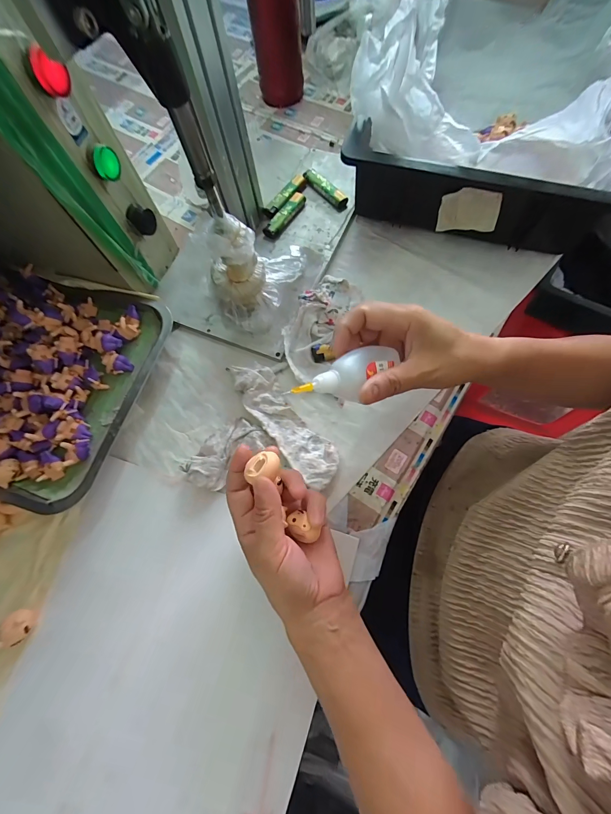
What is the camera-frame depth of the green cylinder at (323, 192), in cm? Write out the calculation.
Edge pixels: (304, 172), (346, 208)
Real size parallel to the image plane ≈ 7.9 cm
Size in the image = sqrt((346 - 304)^2 + (208 - 172)^2) = 55 px
Focal length ≈ 320 px
Distance = focal length * real size / size in the image = 320 * 7.9 / 55 = 46.0 cm
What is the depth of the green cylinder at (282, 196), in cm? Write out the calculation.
Edge pixels: (265, 215), (304, 177)
Real size parallel to the image plane ≈ 7.8 cm
Size in the image = sqrt((304 - 265)^2 + (215 - 177)^2) = 54 px
Distance = focal length * real size / size in the image = 320 * 7.8 / 54 = 46.2 cm
